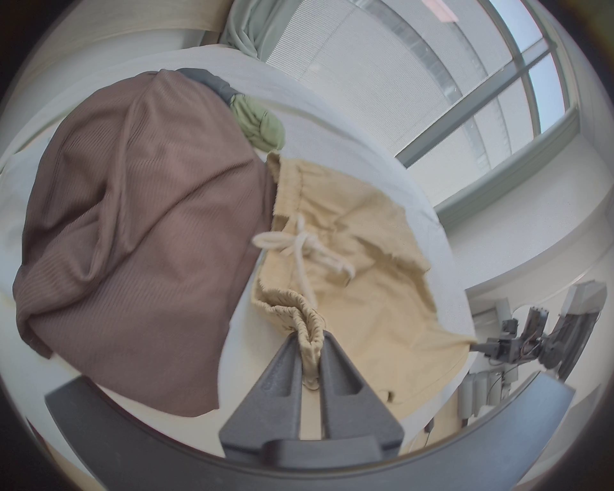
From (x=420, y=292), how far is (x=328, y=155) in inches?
15.26

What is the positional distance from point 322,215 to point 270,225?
2.59 inches

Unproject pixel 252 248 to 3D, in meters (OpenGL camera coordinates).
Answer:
(-0.058, -0.002, -0.171)

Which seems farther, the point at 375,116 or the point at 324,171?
the point at 375,116

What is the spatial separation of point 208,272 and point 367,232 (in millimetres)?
213

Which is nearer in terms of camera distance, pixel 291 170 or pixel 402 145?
pixel 291 170

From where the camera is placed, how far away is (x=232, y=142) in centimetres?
16.9

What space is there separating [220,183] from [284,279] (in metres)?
0.11

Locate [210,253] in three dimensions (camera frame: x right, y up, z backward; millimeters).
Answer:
(-84, -6, -131)

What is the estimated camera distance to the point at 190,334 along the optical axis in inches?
3.56

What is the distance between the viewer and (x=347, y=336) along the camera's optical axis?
0.555ft

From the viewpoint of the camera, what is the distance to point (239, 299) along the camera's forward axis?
14.5cm

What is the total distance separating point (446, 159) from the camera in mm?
1096

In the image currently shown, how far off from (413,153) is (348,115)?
0.62 m

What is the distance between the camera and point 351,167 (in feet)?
1.37

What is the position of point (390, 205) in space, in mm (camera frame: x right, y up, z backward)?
(220, 107, -401)

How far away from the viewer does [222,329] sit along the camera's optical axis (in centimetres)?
11.5

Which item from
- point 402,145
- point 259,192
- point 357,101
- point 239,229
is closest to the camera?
point 239,229

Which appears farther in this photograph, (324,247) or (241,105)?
(241,105)

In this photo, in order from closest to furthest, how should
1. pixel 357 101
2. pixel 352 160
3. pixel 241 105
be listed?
pixel 241 105 → pixel 352 160 → pixel 357 101

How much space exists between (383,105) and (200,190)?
1397mm

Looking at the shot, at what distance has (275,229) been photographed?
0.602 feet

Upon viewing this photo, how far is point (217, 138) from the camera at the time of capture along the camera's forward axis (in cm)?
15.4
